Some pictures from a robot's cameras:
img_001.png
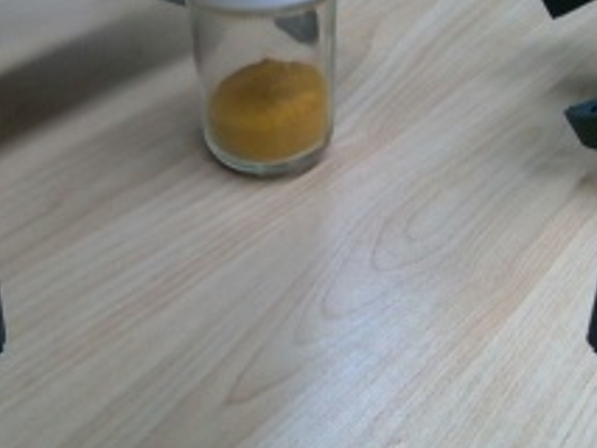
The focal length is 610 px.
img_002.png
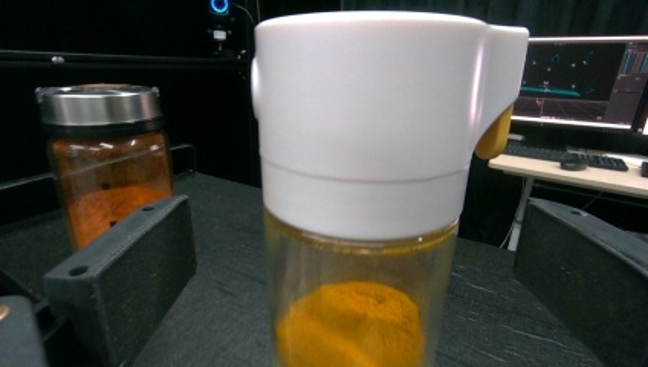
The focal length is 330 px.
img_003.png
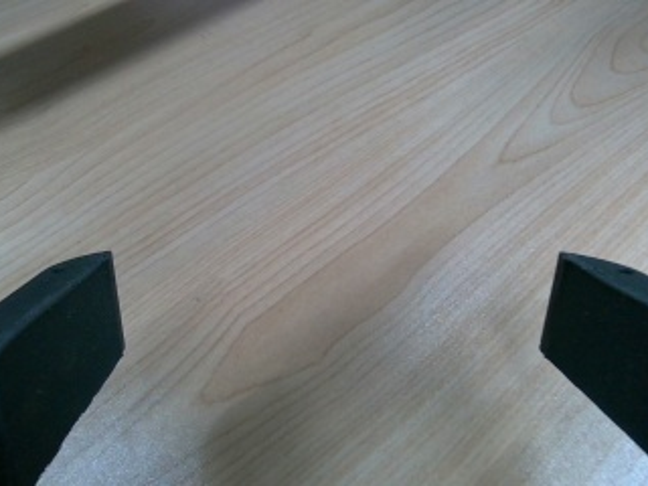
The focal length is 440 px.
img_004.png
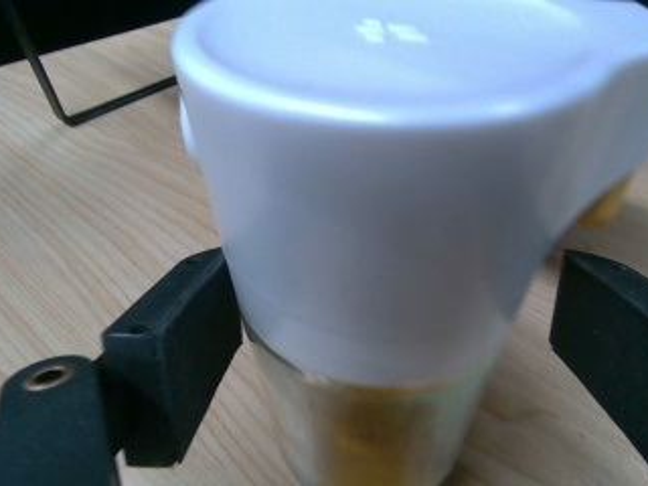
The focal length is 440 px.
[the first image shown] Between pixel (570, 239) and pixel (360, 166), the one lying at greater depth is pixel (360, 166).
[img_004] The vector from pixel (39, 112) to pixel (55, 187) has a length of 8.3 cm.
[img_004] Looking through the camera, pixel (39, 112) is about 26.0 cm away.
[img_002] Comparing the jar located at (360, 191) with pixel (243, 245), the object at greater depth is pixel (243, 245).
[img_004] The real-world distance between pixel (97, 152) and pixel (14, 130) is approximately 5.7 cm.
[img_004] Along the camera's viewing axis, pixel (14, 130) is 24.5 cm out.
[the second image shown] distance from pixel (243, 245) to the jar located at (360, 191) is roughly 17.8 cm
